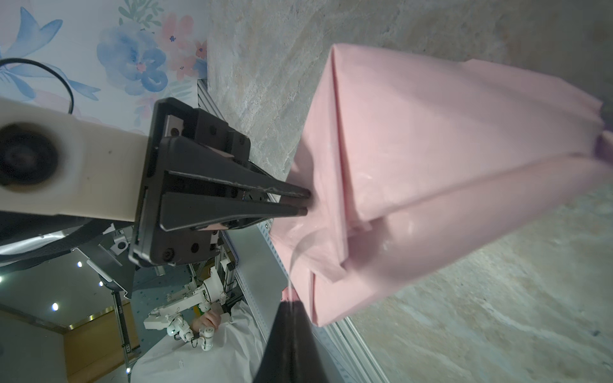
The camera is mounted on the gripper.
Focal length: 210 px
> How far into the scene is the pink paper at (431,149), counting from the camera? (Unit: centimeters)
Approx. 4.9 cm
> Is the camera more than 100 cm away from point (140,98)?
No
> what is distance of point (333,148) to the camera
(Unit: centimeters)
Approx. 7.2 cm
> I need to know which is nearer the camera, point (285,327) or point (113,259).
Point (285,327)
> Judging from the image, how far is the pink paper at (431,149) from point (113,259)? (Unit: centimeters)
Approx. 94.2 cm
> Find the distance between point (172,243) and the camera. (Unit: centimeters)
Approx. 13.4 cm
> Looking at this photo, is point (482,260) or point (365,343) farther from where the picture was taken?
Point (365,343)
